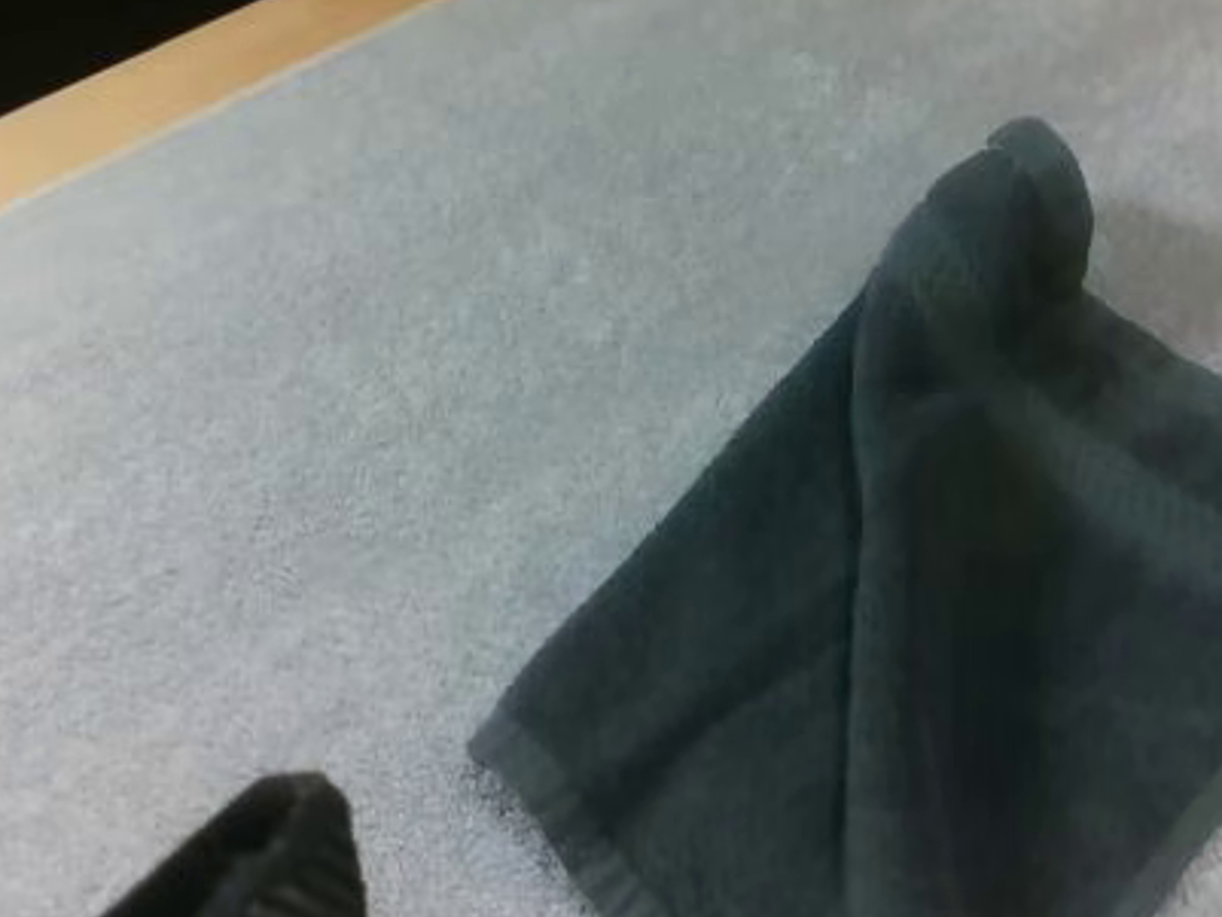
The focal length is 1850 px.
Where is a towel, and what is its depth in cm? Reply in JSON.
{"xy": [879, 750], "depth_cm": 47.3}
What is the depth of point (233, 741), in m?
0.495
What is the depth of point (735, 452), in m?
0.538
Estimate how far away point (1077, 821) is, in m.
0.460
